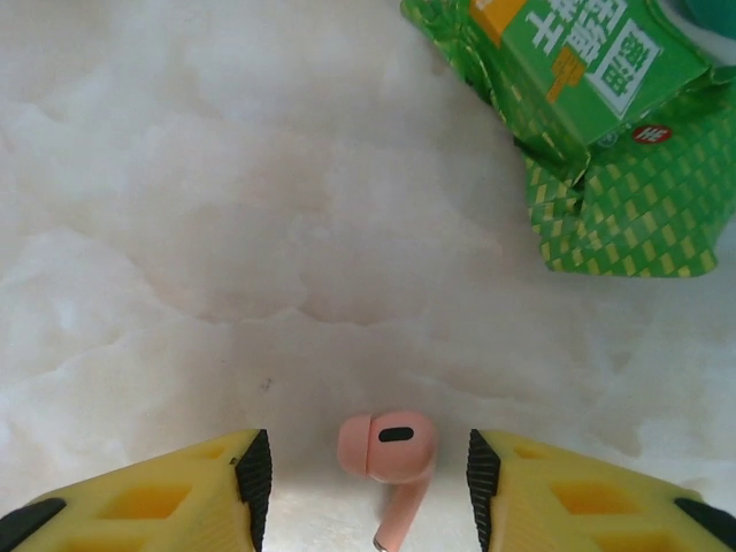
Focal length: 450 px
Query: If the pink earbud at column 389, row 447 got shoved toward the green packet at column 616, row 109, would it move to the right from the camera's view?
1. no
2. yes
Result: 2
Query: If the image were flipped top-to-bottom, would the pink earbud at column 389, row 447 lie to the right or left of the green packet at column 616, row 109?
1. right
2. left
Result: 2
